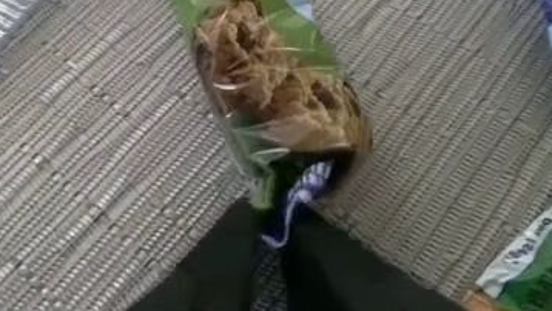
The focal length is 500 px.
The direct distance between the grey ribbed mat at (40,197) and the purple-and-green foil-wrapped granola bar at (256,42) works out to 0.060 meters.
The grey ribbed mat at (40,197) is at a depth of 0.110 meters.
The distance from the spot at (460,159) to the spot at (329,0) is 0.052 meters.
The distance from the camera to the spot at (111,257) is 0.106 meters.
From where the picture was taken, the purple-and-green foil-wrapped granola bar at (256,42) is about 0.100 meters away.
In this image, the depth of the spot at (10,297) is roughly 0.102 meters.
